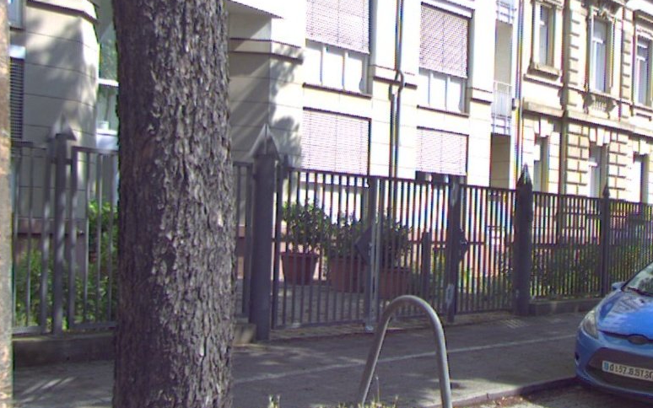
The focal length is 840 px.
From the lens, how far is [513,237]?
1311 centimetres

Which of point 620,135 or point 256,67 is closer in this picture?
point 256,67

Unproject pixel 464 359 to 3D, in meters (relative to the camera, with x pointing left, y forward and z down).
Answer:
(-1.45, 8.73, 1.57)

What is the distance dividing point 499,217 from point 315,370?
5926 mm

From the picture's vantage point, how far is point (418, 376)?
7788mm

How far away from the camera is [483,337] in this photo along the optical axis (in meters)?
10.5

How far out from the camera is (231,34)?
13.3 ft

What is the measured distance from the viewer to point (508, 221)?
13.0m

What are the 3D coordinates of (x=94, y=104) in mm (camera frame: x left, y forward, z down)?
(4546, 16517, -1865)

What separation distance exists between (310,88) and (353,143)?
5.68 ft

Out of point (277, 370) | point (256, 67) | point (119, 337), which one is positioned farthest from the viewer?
point (256, 67)

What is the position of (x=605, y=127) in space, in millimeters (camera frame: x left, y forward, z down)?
(-8769, 26453, -2299)

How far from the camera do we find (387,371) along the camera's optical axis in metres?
7.90

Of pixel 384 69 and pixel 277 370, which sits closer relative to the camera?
pixel 277 370

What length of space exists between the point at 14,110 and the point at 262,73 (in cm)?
1422

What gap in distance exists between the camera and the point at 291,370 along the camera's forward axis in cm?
775

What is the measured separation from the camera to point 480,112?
22249mm

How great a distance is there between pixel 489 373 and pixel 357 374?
1.34 m

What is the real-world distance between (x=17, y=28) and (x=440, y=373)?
5817 mm

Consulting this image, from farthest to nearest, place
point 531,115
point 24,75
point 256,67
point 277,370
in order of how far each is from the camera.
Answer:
point 531,115 → point 256,67 → point 277,370 → point 24,75

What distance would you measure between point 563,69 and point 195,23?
74.0ft

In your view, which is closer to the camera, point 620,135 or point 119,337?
point 119,337

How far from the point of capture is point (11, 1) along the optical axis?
3149mm
